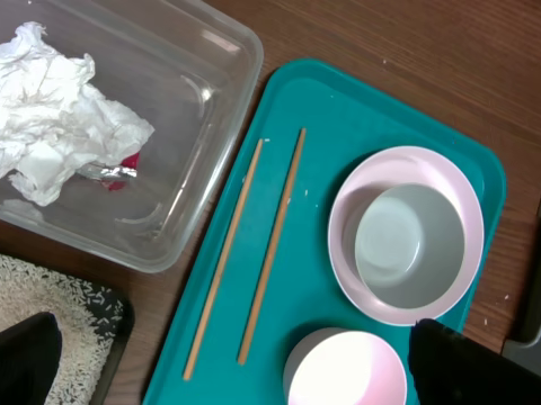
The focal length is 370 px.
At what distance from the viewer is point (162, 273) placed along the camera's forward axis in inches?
13.28

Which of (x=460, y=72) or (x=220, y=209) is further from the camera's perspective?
(x=460, y=72)

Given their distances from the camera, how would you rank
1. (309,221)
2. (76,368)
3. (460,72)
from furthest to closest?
(460,72) → (309,221) → (76,368)

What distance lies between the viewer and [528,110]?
476mm

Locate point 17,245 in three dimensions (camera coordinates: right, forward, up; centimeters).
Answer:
(-22.1, 29.9, -3.8)

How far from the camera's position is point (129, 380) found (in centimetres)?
32.6

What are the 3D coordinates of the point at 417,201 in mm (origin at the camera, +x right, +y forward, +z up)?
(150, 391, 1)

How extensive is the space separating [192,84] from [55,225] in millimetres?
179

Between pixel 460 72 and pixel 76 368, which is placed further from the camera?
pixel 460 72

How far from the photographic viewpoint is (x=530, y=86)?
18.83 inches

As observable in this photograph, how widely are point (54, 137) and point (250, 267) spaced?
20.7 cm

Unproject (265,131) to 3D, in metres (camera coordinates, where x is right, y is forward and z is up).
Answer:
(-0.006, 0.367, 0.071)

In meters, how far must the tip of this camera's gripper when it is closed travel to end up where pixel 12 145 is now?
0.24

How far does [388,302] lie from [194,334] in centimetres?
19.6

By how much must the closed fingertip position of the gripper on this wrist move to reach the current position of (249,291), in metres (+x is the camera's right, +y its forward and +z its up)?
(-0.011, 0.265, -0.054)

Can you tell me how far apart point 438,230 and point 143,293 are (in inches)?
12.05

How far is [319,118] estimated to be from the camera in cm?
38.6

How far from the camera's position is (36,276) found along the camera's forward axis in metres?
0.30

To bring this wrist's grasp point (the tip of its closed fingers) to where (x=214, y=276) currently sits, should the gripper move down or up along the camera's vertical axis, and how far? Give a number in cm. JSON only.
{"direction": "down", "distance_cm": 3.7}

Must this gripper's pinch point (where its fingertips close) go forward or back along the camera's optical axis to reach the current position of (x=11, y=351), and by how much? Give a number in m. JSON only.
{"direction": "back", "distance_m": 0.024}

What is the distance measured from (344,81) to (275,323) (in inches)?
10.09

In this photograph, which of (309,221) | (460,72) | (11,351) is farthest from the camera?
(460,72)

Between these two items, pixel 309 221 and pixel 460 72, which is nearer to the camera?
pixel 309 221

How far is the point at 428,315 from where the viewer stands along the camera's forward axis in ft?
1.30

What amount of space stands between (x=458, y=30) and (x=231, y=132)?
34.5 centimetres

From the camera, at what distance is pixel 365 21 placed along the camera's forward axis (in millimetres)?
407

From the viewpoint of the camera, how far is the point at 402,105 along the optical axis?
403 millimetres
